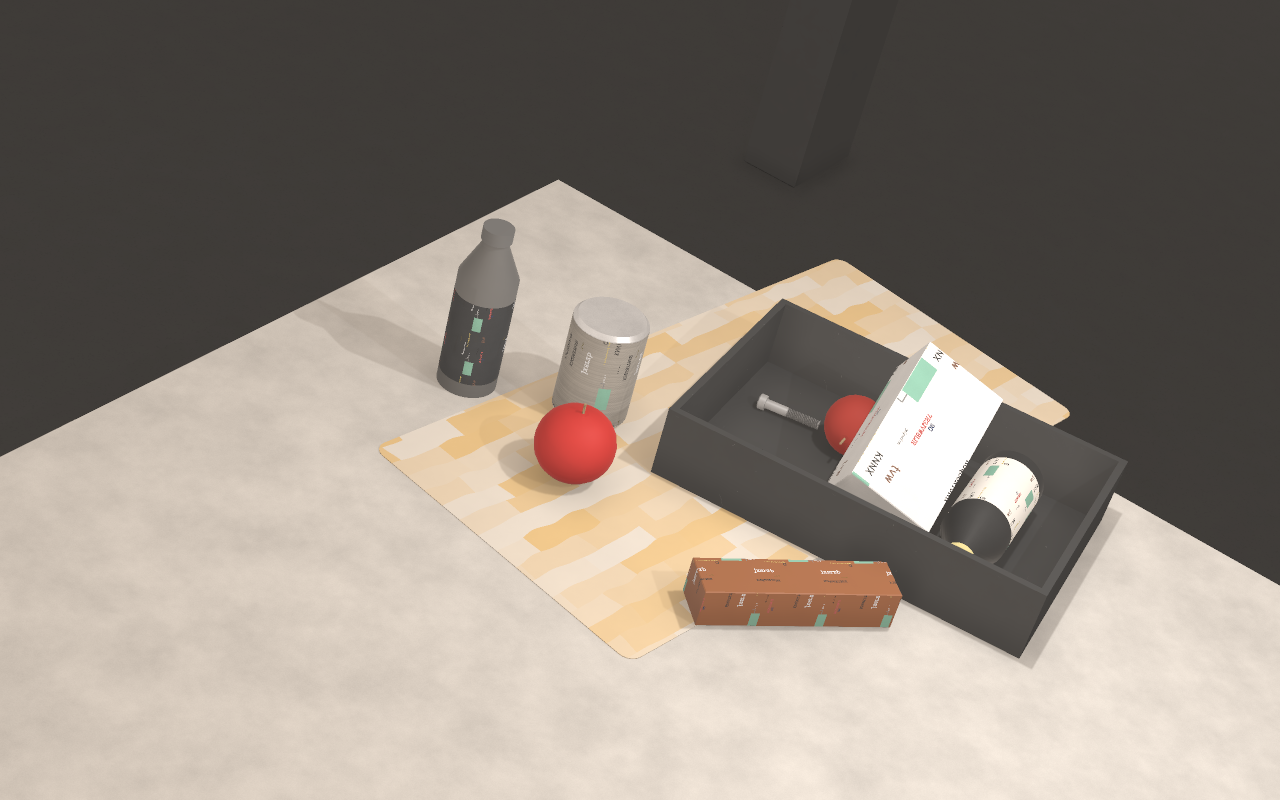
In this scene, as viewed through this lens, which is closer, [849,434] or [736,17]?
[849,434]

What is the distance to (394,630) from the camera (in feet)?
5.592

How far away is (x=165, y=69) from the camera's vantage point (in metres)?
3.862

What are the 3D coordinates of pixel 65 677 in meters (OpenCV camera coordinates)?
(-0.436, 0.211, 1.581)

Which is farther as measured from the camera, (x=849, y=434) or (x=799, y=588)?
(x=849, y=434)

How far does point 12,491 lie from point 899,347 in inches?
37.57

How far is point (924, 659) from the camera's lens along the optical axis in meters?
1.826

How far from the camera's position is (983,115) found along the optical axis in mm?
4500

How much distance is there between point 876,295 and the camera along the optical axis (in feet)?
7.591

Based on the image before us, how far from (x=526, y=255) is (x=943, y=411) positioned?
52.0cm

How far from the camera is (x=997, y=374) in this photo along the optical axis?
2.236 metres

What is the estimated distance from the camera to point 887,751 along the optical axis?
1.720m

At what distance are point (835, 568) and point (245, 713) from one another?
541 mm

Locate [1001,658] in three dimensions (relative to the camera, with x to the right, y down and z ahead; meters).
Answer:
(0.321, 0.230, 1.851)

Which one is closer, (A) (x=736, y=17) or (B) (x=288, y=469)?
(B) (x=288, y=469)

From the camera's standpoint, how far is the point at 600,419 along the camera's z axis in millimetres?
1888

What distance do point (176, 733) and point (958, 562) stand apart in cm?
69.6

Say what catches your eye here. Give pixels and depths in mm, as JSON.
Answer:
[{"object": "box", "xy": [918, 437], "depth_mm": 1912}, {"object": "bottle", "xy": [480, 314], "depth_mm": 1932}]
